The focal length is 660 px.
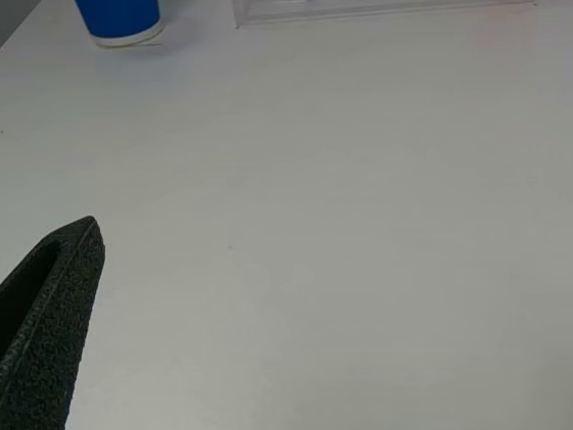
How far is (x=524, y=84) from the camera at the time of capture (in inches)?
16.50

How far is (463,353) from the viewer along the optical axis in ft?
0.857

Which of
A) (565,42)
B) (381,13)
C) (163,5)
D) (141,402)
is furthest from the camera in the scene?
(163,5)

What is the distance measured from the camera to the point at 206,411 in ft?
0.840

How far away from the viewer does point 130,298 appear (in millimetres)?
311

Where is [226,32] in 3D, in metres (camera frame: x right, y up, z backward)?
(-0.047, 0.145, -0.538)

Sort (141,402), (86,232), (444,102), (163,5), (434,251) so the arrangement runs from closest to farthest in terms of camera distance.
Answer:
(86,232), (141,402), (434,251), (444,102), (163,5)

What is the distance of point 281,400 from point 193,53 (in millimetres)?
331

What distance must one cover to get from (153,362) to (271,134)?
177 millimetres

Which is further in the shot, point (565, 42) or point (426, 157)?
point (565, 42)

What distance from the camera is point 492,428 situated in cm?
23.3

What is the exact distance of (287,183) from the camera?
1.199 feet

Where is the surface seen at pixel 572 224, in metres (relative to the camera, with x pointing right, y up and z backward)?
(0.138, -0.004, -0.311)

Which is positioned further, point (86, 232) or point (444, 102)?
point (444, 102)

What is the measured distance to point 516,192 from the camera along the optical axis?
336mm

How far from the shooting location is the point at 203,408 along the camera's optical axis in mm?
257

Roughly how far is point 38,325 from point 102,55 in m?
0.472

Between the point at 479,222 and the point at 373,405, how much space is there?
4.68 inches

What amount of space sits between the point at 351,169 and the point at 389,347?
12.9 centimetres

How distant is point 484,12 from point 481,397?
0.363 m

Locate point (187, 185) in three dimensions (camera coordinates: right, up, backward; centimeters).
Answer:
(-5.5, 1.6, -37.7)

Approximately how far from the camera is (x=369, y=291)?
0.294 meters

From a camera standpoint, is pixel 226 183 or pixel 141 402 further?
pixel 226 183
